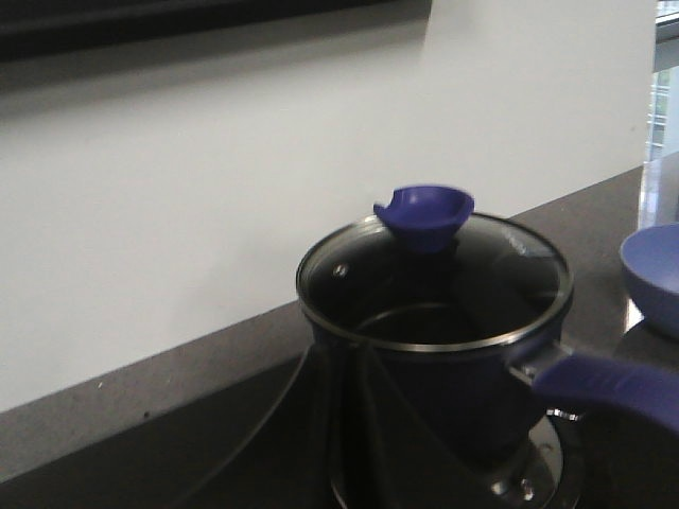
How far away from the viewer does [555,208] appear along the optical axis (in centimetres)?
71.1

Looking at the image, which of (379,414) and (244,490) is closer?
(244,490)

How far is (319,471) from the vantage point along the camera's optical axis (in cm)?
6.8

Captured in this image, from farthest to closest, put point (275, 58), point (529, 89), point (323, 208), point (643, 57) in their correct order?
point (643, 57)
point (529, 89)
point (323, 208)
point (275, 58)

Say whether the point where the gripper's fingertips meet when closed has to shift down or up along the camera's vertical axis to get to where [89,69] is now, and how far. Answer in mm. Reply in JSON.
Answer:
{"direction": "up", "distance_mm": 162}

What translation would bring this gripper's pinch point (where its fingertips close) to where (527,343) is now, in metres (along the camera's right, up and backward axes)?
(0.097, -0.023, -0.154)

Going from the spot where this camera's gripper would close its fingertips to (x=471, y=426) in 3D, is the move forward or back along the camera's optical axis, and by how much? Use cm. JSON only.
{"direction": "forward", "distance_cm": 17.1}

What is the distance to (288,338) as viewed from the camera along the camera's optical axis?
0.536m

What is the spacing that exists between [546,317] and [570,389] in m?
0.041

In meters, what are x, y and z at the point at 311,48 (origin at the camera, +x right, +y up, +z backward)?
(-0.027, 0.174, -0.493)

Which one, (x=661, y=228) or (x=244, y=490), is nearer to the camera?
(x=244, y=490)

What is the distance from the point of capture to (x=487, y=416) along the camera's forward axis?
0.285 metres

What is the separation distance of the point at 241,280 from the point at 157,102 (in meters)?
0.197

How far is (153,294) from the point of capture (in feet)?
1.663

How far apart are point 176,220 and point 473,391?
0.323 meters

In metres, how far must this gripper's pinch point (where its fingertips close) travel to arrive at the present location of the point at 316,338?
0.202

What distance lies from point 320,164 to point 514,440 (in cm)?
32.4

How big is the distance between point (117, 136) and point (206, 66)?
3.78 inches

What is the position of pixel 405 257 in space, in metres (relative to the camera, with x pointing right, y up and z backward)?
(0.045, -0.016, -0.358)

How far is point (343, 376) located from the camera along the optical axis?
3.88 inches

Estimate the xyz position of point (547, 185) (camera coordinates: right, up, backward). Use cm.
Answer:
(28.3, 6.6, -71.5)

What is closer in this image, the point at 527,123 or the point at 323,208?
the point at 323,208

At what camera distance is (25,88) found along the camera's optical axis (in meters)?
0.399

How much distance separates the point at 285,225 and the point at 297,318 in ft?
0.336

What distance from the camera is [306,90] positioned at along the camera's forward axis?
0.505m

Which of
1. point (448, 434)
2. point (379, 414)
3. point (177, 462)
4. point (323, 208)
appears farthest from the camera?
point (323, 208)

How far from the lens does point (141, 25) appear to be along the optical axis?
0.367 meters
